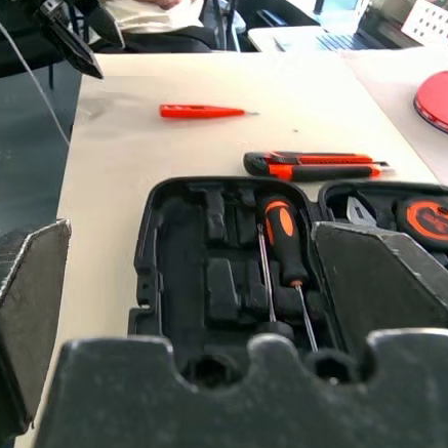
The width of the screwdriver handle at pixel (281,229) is 0.9 inches.
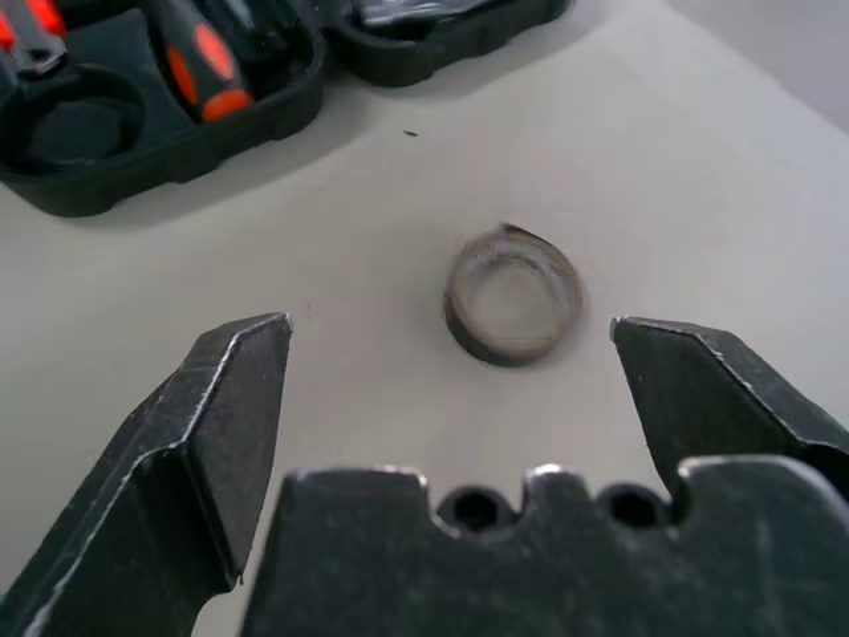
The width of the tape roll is 1.9 inches.
